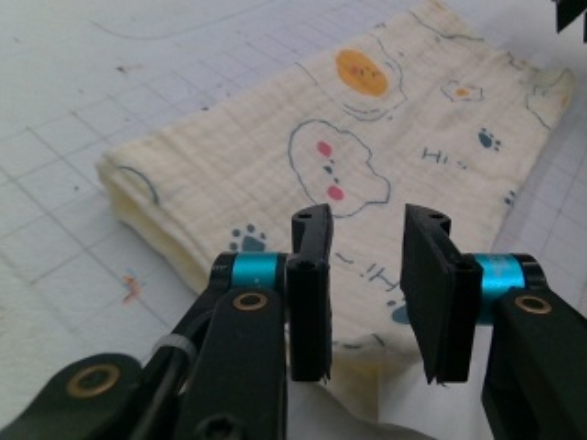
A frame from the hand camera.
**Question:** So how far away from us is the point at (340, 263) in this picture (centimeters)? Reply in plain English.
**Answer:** The point at (340, 263) lies at roughly 15.5 cm from the camera.

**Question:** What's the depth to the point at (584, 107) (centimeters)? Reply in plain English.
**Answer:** The camera is separated from the point at (584, 107) by 28.7 cm.

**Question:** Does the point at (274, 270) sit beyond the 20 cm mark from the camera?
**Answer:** no

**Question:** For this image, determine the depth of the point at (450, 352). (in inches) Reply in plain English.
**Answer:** Measured from the camera, the point at (450, 352) is 2.9 in away.

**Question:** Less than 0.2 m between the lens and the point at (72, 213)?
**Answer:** yes

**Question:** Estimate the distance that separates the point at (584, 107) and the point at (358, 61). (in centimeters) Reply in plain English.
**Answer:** The point at (584, 107) and the point at (358, 61) sit about 18.9 cm from each other.

